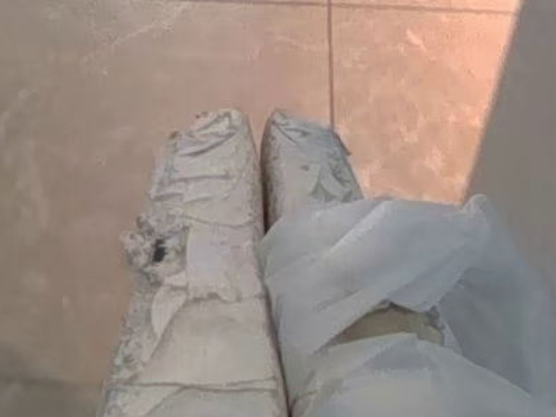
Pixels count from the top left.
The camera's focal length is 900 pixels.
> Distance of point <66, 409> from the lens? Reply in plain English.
I'd say 0.819m.
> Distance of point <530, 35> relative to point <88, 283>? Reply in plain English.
About 0.552m.
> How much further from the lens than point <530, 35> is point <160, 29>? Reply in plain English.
Close to 0.694m.
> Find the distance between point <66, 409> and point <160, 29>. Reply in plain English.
About 0.579m, straight-line.
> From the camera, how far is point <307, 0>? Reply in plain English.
Around 1.268m.
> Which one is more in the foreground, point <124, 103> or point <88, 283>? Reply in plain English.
Should be point <88, 283>.
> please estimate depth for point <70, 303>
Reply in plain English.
Looks like 0.899m.
